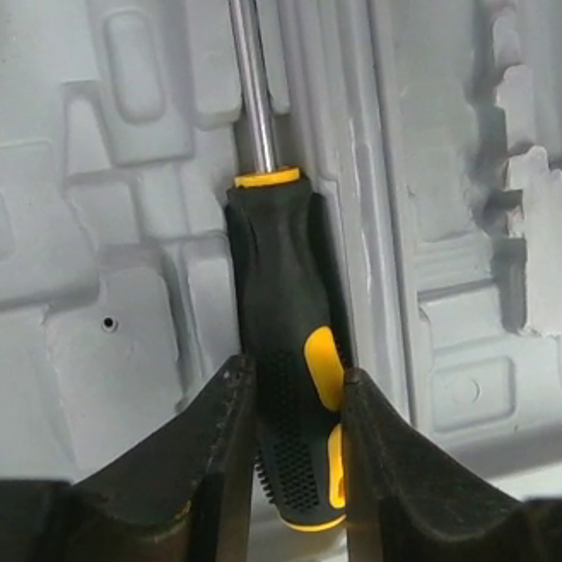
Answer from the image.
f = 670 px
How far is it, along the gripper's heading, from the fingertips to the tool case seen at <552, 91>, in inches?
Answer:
2.6 in
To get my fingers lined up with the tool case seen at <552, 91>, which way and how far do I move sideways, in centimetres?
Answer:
Right: 6.2 cm
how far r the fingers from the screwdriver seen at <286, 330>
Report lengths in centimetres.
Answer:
1.5 cm
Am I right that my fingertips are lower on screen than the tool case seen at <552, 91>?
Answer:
Yes
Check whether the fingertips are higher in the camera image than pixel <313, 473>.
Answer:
Yes
